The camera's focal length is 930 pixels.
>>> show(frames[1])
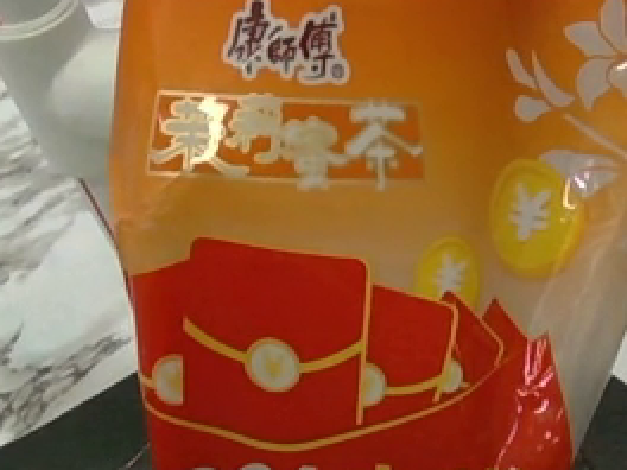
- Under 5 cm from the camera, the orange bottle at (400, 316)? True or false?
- False.
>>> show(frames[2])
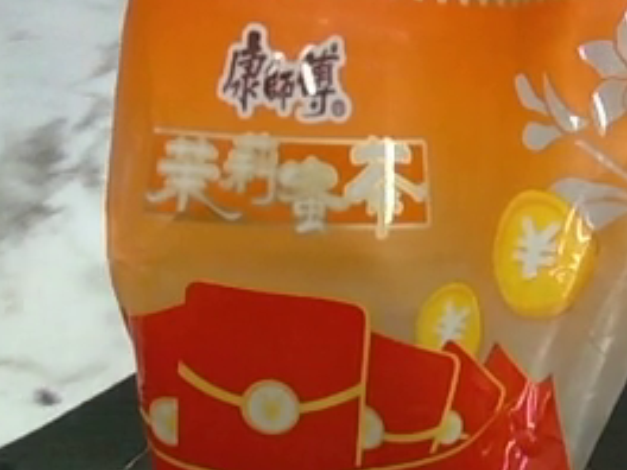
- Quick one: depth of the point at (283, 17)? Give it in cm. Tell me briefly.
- Roughly 7 cm.
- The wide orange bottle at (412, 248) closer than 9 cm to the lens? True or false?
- True.
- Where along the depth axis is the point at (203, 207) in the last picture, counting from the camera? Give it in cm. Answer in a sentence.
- The depth is 7 cm.
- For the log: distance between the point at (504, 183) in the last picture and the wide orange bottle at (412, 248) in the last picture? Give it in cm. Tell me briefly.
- Estimated: 1 cm.
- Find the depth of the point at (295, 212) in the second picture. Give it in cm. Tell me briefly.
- Maybe 7 cm.
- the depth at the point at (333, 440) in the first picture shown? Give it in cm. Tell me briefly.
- Around 8 cm.
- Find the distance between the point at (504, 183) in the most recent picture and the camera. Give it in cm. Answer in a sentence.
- The depth is 7 cm.
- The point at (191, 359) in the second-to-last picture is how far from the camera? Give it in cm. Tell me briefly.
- 8 cm from the camera.
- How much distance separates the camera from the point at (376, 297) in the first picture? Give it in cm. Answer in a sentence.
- I'd say 7 cm.
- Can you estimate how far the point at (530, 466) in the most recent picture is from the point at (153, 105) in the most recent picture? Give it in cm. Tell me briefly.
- Around 4 cm.
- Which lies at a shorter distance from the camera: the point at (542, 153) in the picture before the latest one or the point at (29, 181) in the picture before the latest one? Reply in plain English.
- Should be the point at (542, 153) in the picture before the latest one.
